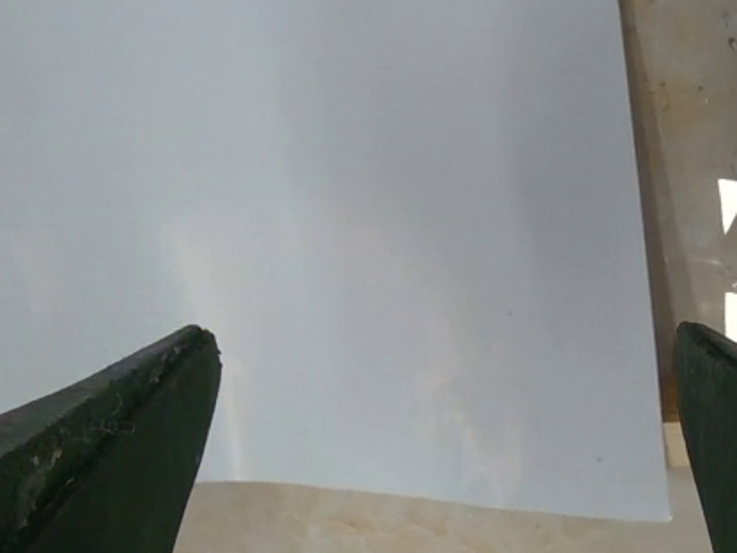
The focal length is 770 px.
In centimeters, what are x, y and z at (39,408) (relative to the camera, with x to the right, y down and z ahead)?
(-4.3, 1.7, 10.8)

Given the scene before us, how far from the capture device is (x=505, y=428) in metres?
0.274

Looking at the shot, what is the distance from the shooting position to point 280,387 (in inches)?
12.94

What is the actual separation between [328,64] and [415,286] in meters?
0.086

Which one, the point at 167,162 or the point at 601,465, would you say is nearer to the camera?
the point at 601,465

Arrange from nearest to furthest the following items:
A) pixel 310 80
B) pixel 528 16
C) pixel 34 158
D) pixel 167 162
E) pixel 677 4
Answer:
pixel 677 4
pixel 528 16
pixel 310 80
pixel 167 162
pixel 34 158

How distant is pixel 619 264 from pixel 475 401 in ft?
0.247

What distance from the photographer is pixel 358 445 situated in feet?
1.036

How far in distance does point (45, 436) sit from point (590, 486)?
21.0cm

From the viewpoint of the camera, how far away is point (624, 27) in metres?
0.218

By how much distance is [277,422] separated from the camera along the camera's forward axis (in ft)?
1.103

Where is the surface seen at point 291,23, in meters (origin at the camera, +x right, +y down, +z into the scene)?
(-0.028, -0.093, 0.283)

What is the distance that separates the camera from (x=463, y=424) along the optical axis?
0.283m

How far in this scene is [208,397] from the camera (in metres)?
0.151

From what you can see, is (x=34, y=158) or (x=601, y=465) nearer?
(x=601, y=465)

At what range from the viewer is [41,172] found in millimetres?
366

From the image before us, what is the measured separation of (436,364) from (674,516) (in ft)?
0.317

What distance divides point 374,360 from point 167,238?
0.362ft

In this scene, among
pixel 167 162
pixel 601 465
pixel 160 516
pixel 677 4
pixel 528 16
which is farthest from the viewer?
pixel 167 162

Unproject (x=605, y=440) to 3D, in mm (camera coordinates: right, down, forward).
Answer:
(80, 55, 254)

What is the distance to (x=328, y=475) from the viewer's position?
13.01 inches

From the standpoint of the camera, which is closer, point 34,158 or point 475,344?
point 475,344

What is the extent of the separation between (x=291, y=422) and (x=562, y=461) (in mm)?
119
